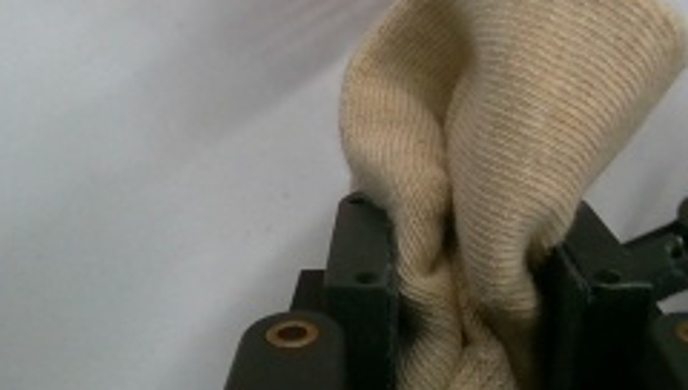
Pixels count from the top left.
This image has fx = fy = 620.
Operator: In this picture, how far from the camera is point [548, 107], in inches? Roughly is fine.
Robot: Somewhere near 3 in.
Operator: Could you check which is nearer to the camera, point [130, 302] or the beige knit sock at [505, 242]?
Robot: The beige knit sock at [505, 242] is in front.
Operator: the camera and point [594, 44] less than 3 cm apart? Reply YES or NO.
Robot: NO
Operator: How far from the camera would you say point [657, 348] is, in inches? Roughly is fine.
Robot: The depth is 3 in.
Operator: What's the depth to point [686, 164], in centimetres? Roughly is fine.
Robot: I'd say 22 cm.
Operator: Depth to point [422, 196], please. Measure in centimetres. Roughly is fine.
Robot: 9 cm from the camera.
